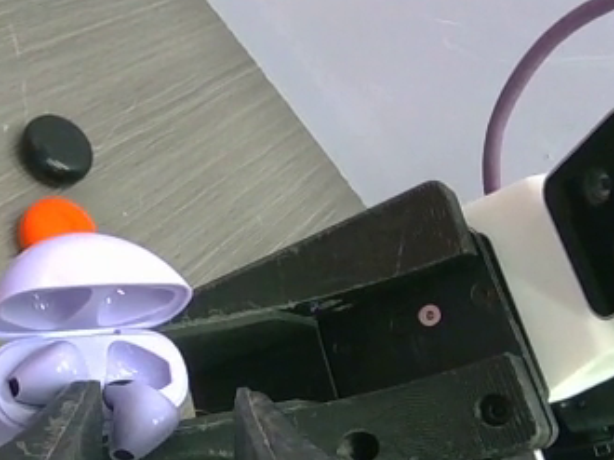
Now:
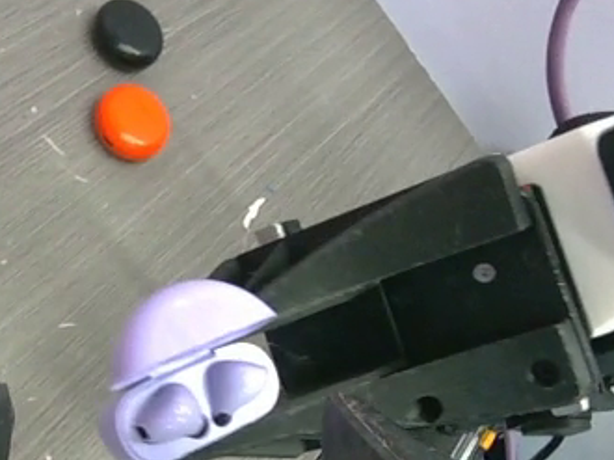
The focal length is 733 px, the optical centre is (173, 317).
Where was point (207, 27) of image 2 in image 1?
[139, 146]
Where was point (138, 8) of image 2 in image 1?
[68, 125]
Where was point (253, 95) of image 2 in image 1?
[187, 214]
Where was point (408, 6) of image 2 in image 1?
[337, 135]
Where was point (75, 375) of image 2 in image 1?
out of view
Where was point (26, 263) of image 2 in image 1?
out of view
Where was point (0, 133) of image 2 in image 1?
out of view
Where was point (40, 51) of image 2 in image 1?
out of view
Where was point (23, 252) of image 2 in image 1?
out of view
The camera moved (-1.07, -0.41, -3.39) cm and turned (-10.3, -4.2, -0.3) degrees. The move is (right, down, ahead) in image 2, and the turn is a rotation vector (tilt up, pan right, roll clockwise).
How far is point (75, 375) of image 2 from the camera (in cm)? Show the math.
Same point in image 1: out of view, so can't triangulate
Depth by eye ≈ 41.7 cm
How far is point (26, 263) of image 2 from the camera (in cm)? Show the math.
Same point in image 1: out of view, so can't triangulate
Depth by eye ≈ 42.0 cm
